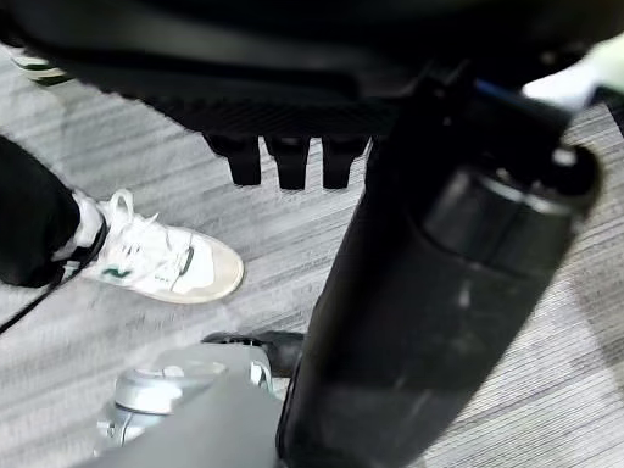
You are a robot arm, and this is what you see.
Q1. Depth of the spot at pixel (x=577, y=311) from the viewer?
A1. 586mm

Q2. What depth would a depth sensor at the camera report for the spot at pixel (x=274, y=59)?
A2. 54mm

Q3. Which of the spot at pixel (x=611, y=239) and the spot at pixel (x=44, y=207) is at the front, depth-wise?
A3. the spot at pixel (x=44, y=207)

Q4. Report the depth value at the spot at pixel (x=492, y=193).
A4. 45mm

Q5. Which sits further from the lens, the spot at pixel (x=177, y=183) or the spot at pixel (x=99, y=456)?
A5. the spot at pixel (x=177, y=183)

